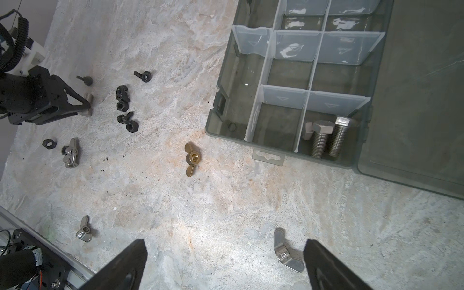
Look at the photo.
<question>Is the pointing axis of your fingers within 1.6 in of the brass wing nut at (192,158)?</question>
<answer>No.</answer>
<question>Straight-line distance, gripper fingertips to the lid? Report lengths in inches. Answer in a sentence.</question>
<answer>It measures 11.0 in.</answer>
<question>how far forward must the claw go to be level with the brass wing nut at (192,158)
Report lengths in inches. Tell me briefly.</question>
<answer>Roughly 7.7 in ahead of the tips.</answer>
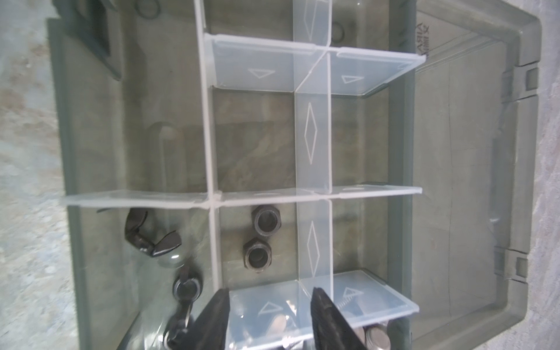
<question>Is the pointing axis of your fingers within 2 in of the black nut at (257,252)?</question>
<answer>Yes.</answer>
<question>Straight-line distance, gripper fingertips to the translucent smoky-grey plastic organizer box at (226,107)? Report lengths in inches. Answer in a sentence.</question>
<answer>It measures 4.8 in.</answer>
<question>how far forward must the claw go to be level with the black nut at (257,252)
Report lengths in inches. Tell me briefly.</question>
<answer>Roughly 2.1 in ahead of the tips.</answer>
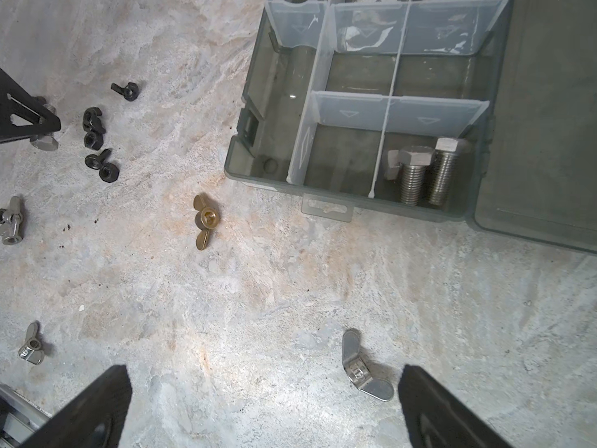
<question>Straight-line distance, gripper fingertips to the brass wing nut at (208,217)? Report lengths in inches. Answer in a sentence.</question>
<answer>It measures 8.7 in.</answer>
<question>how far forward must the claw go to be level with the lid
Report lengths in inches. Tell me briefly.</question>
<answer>Roughly 5.4 in ahead of the tips.</answer>
